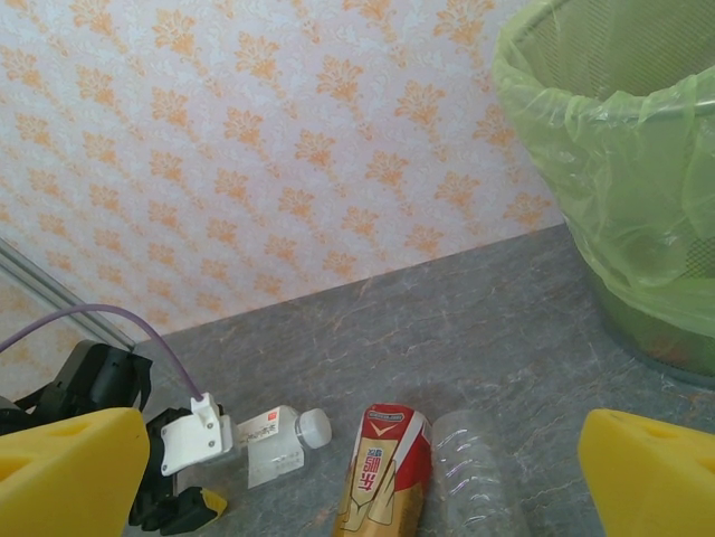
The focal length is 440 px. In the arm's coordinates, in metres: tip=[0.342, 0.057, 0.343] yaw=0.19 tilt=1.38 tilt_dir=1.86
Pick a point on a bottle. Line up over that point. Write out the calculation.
Bottle: pixel (480, 503)
Going straight down, the gripper lands: below the image
Gap right in the image ≈ -0.043 m
Gap up in the image ≈ 0.095 m
Image right, in the arm's axes = (cos(yaw), sin(yaw)) = (cos(0.19), sin(0.19)) = (0.982, 0.189)
Image up, in the arm's axes = (-sin(yaw), cos(yaw)) = (-0.189, 0.982)
Move = gap right × image right + gap up × image up = -0.043 × (0.982, 0.189) + 0.095 × (-0.189, 0.982) = (-0.060, 0.085) m
New position = tip + move = (0.342, 0.057) + (-0.060, 0.085) = (0.282, 0.142) m
Length of the move = √((-0.060)² + 0.085²) = 0.104 m
Lined up before moving (within 0.02 m)? 0.104 ≥ 0.02, so no
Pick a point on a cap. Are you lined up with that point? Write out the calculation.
Cap: pixel (314, 424)
Going straight down, the gripper lands: below the image
Gap right in the image ≈ -0.215 m
Gap up in the image ≈ 0.225 m
Image right, in the arm's axes = (cos(yaw), sin(yaw)) = (cos(0.19), sin(0.19)) = (0.982, 0.189)
Image up, in the arm's axes = (-sin(yaw), cos(yaw)) = (-0.189, 0.982)
Move = gap right × image right + gap up × image up = -0.215 × (0.982, 0.189) + 0.225 × (-0.189, 0.982) = (-0.254, 0.180) m
New position = tip + move = (0.342, 0.057) + (-0.254, 0.180) = (0.088, 0.237) m
Length of the move = √((-0.254)² + 0.180²) = 0.311 m
Lined up (within 0.02 m)? 0.311 ≥ 0.02, so no
